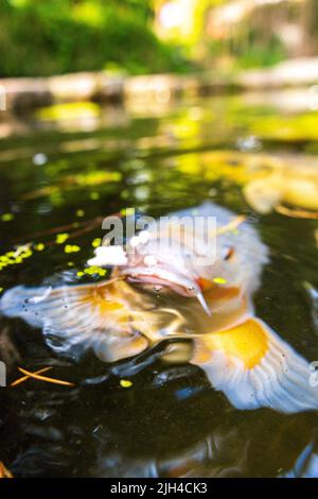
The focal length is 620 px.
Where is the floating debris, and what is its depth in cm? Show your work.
Pixel: (45, 378)
Endpoints: (18, 368), (73, 385)
Size in pixels = sqrt((73 - 18)^2 + (385 - 368)^2) = 58 px
Physical size ≈ 4.0 cm
Depth = focal length * physical size / size in pixels = 620 * 4.0 / 58 = 42.8 cm
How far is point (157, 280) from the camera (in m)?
0.521
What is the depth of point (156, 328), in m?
0.469
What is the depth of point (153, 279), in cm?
52.1
